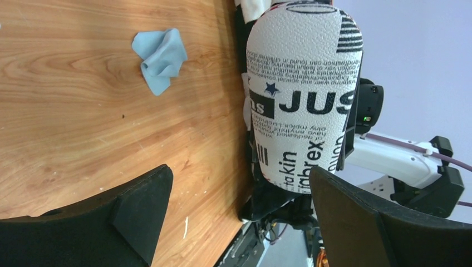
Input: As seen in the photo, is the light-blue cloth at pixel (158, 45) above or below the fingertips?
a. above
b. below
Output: a
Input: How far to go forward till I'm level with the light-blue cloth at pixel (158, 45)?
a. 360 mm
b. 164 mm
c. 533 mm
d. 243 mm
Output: d
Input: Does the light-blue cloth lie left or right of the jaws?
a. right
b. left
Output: b
